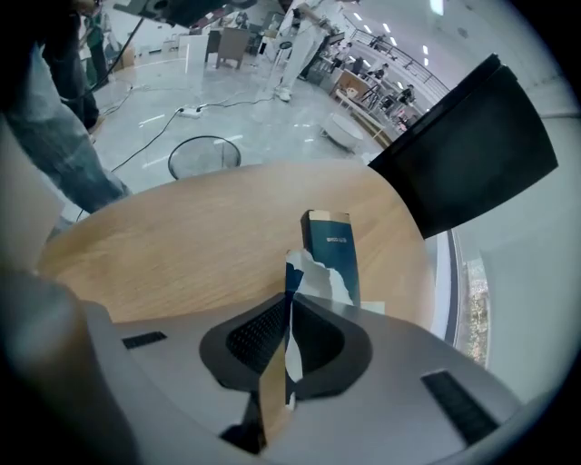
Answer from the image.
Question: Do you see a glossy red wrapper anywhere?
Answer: no

